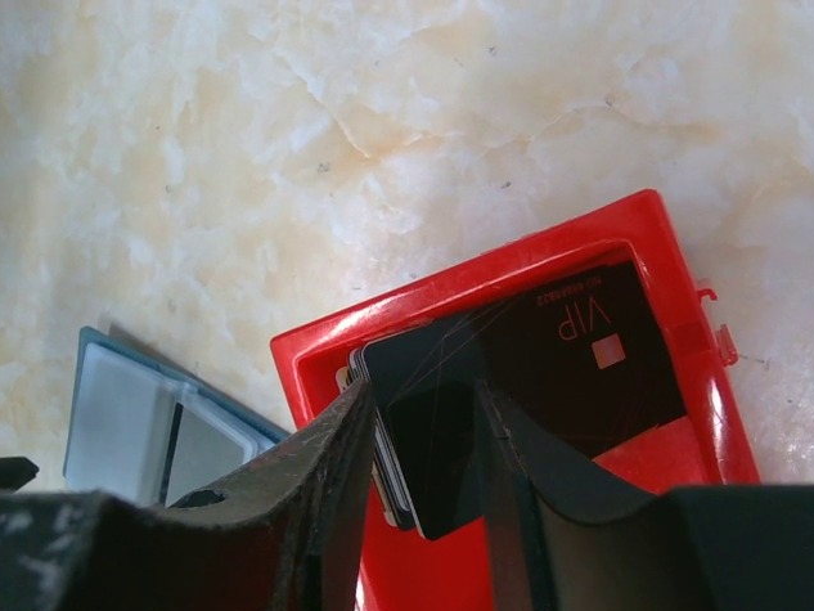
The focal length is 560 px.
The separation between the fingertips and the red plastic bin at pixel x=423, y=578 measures 6.7 cm.
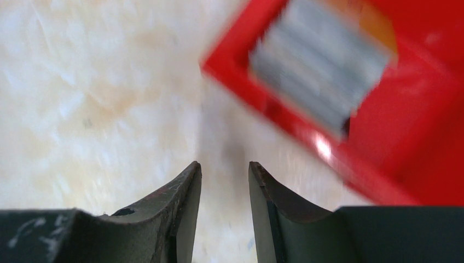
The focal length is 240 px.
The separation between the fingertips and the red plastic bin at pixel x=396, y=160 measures 12.8 cm.
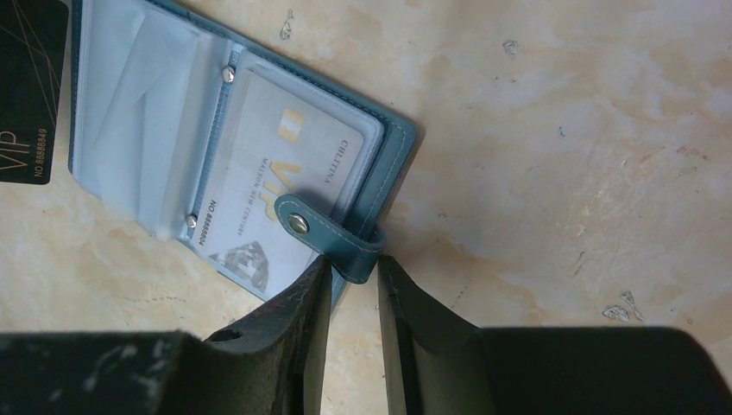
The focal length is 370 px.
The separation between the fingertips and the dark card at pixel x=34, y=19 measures 16.8 cm.
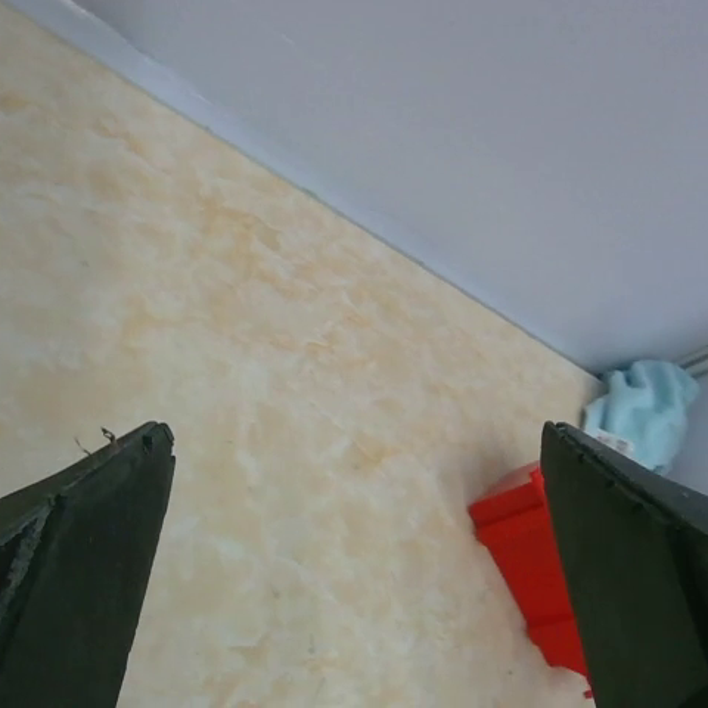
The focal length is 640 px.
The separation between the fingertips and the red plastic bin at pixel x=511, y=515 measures 40.3 cm.
